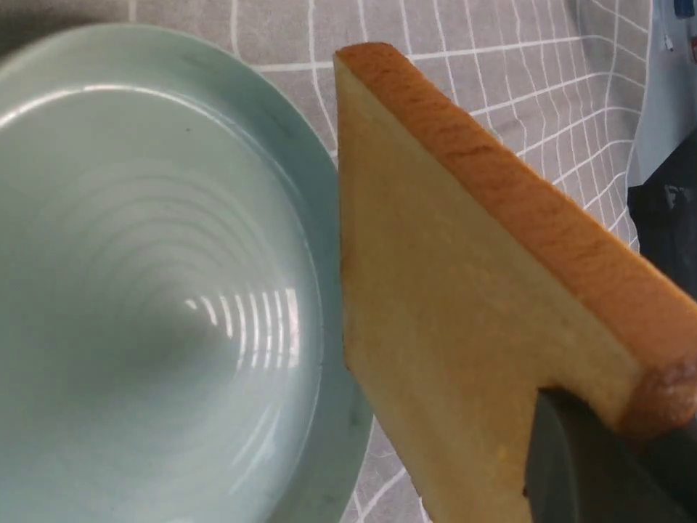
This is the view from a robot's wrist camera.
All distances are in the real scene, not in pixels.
Euclidean distance the spot at pixel column 491, row 90 to the spot at pixel column 182, row 229:
0.354 m
the spot at pixel column 234, row 144 to the spot at pixel column 501, row 395 straight line:
0.155 m
line length the spot at pixel column 190, row 288 to the spot at pixel column 30, row 215:
0.061 m
the spot at pixel column 491, row 90 farther than the spot at pixel column 160, row 64 by:
0.302 m
depth reading for the spot at pixel column 190, row 288:
0.222 m
depth of the spot at pixel column 234, row 144:
0.243 m
depth order the spot at pixel column 182, row 229 vs the spot at pixel column 30, row 215 - farther:
the spot at pixel column 182, row 229
the spot at pixel column 501, row 395 camera depth:
0.123 m
